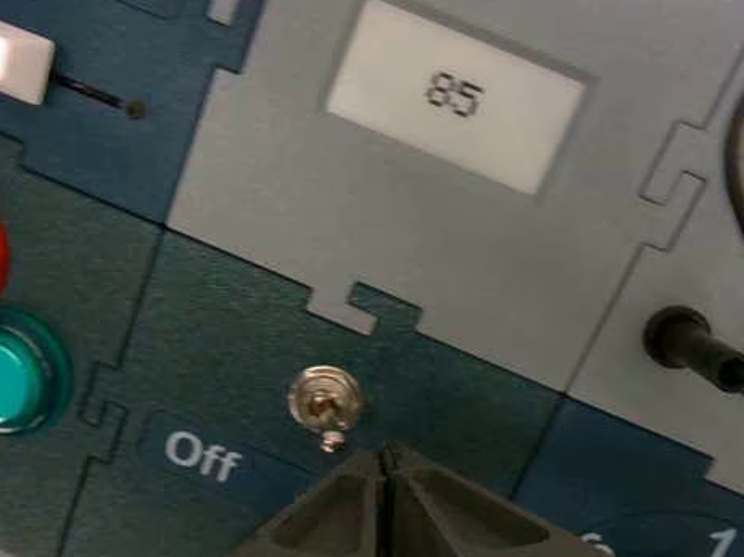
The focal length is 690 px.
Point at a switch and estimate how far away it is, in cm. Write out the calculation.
Position in the image: (326, 400)
Opposite edges: (300, 372), (352, 427)
Apparent span = sqrt((352 - 300)^2 + (427 - 372)^2) = 76 px
Real span: about 1.8 cm
Depth = focal length * real span / apparent span = 690 * 1.8 / 76 = 16.3 cm
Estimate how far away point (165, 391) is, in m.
0.167
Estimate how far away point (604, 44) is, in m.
0.138
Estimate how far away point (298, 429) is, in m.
0.165
